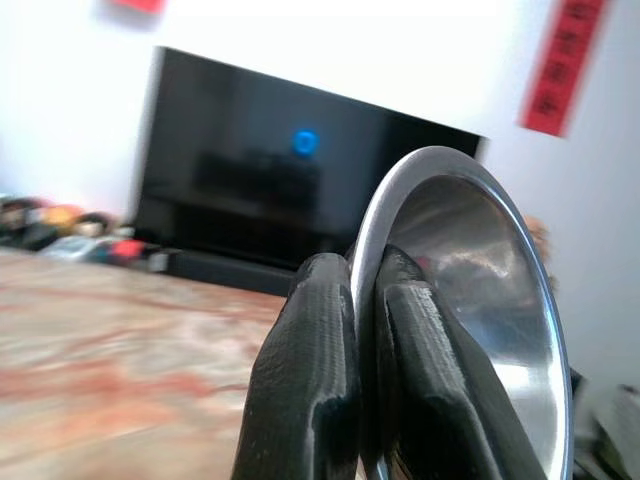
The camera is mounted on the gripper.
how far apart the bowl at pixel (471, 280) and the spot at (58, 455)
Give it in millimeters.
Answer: 380 millimeters
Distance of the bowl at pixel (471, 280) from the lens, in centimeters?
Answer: 17.8 centimeters
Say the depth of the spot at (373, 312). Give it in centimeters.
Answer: 8.2 centimeters
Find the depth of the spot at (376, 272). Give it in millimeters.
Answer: 88 millimeters
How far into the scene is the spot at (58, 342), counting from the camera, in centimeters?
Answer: 51.2 centimeters
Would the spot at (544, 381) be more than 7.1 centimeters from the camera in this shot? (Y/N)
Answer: Y
